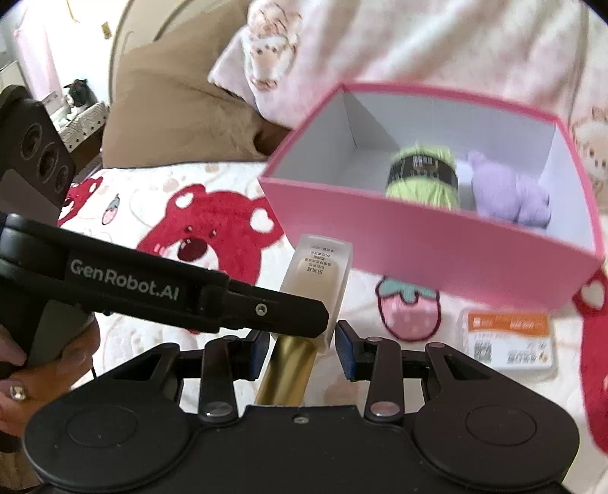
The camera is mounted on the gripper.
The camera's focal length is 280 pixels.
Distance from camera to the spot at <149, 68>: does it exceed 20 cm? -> yes
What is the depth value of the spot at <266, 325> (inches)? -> I'd say 3.9 in.
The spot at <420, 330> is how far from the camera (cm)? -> Approximately 22.6 cm.
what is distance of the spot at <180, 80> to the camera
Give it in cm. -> The camera is 42.2 cm from the spot at <180, 80>.
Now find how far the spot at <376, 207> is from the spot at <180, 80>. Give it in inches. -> That's roughly 18.8 in.
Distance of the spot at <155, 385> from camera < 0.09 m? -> yes
